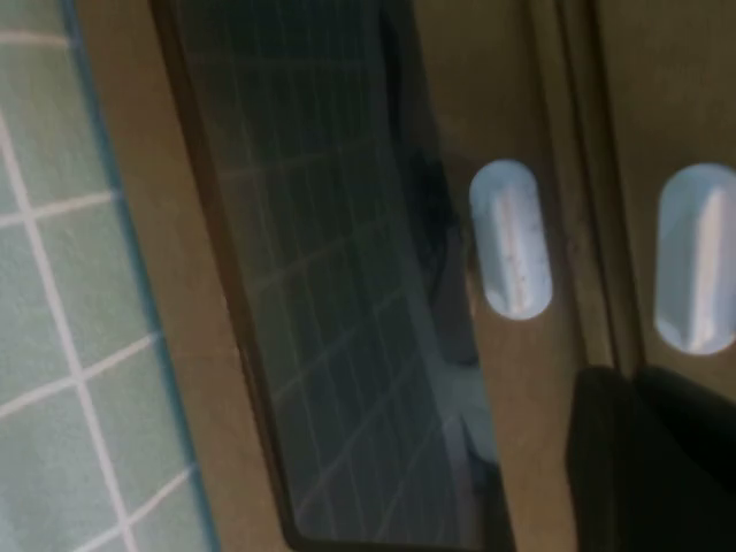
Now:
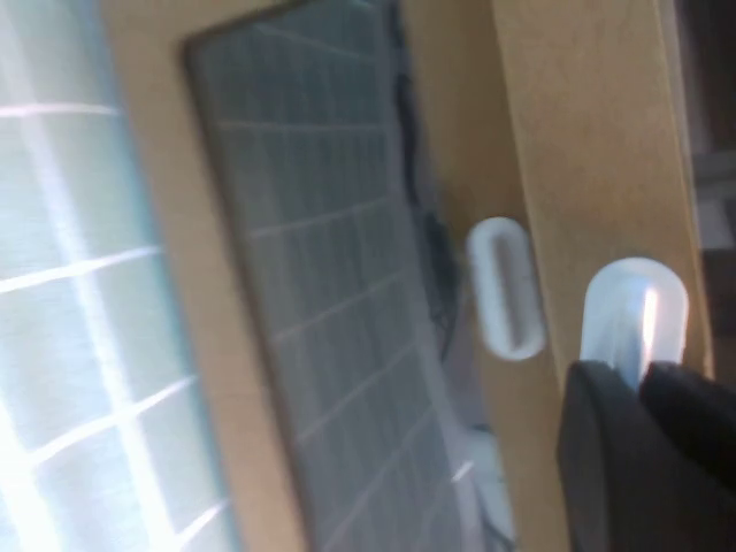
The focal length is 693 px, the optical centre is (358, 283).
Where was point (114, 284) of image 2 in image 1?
[71, 234]
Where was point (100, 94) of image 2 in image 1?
[58, 21]
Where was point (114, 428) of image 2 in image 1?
[69, 390]
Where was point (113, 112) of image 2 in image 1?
[72, 41]
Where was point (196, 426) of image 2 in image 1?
[160, 388]
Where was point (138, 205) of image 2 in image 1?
[99, 147]
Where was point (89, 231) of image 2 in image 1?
[42, 174]
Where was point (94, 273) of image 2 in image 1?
[49, 220]
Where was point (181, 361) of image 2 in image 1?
[144, 320]
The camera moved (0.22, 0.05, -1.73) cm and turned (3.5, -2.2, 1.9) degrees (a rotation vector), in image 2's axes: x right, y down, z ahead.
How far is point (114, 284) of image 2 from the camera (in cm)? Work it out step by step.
In image 1: (71, 234)
Lens distortion: small
Without the rotation = (71, 234) rotated by (-3.5, 2.2, -1.9) degrees = (102, 286)
Disparity in x = 102 − 114 = -12 px
Pixels from centre = 102 − 358 = -256 px
Depth = (focal length × move right − pixels from centre × move ahead) / disparity = (693 × 0.22 − (-256) × (-1.73)) / (-12) = (152.46 − 442.88) / (-12) = -290.42 / (-12) = 24.2 cm
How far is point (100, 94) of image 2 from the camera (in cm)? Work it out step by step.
In image 1: (58, 21)
Lens distortion: small
Without the rotation = (58, 21) rotated by (-3.5, 2.2, -1.9) degrees = (87, 81)
Disparity in x = 87 − 100 = -13 px
Pixels from centre = 87 − 358 = -271 px
Depth = (focal length × move right − pixels from centre × move ahead) / disparity = (693 × 0.22 − (-271) × (-1.73)) / (-13) = (152.46 − 468.83) / (-13) = -316.37 / (-13) = 24.3 cm
